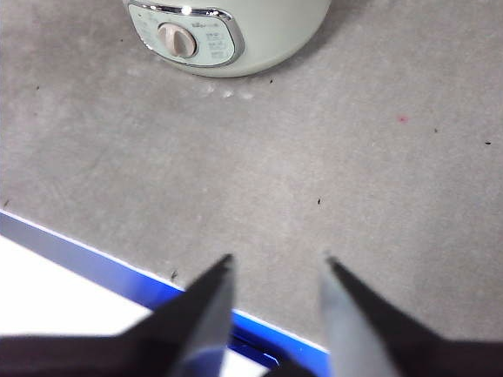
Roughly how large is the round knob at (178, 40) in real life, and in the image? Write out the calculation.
Physical size: about 3.7 cm
Edges: (167, 23), (188, 56)
Size in pixels = sqrt((188 - 167)^2 + (56 - 23)^2) = 39 px
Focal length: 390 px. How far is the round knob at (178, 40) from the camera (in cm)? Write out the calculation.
Distance from the camera = focal length * physical size / size in pixels = 390 * 3.7 / 39 = 37.0 cm
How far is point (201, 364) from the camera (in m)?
0.091
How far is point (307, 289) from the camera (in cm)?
36.5
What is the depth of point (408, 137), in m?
0.417
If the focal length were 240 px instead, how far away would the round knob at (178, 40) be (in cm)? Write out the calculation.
Distance from the camera = focal length * physical size / size in pixels = 240 * 3.7 / 39 = 22.8 cm
